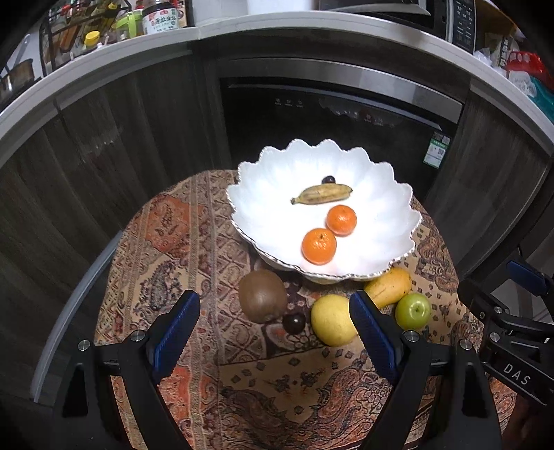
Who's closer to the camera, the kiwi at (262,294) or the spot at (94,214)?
The kiwi at (262,294)
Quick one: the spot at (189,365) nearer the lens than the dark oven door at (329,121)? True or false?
True
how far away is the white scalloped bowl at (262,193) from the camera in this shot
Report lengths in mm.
Roughly 349 mm
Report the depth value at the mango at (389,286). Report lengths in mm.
Roughly 232 mm
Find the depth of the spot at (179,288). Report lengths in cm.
Roughly 27.1 cm
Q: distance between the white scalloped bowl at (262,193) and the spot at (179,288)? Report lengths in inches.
Roughly 7.8 in
